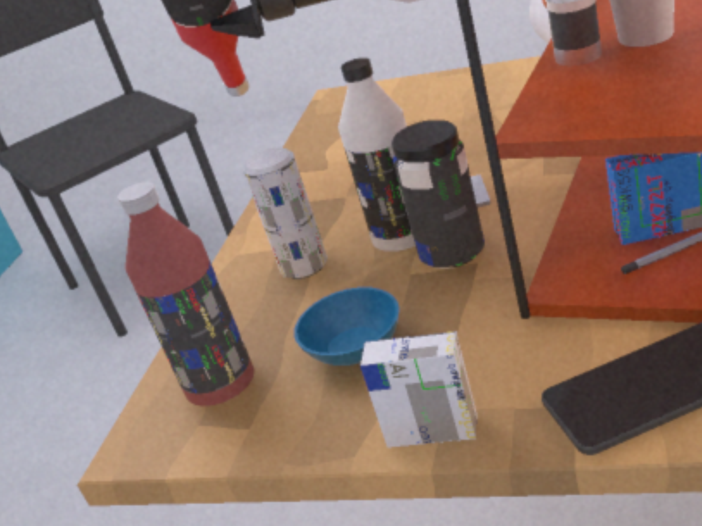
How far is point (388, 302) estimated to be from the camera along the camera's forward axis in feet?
2.705

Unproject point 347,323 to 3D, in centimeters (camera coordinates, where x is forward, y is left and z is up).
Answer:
(84.8, 0.3, -5.7)

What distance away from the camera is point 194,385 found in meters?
0.801

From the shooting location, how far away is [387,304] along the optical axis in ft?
2.715

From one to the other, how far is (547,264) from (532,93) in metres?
0.164

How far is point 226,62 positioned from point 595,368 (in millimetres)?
609

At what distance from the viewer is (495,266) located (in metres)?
0.875

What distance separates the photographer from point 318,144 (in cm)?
123.4

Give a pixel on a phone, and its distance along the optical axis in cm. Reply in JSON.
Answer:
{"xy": [651, 387], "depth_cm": 67.2}

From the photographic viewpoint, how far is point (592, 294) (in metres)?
0.775

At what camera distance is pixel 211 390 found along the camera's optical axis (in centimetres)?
80.2

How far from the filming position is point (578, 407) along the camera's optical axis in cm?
67.4

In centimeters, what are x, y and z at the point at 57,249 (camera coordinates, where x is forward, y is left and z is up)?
(262.3, 83.9, 4.1)
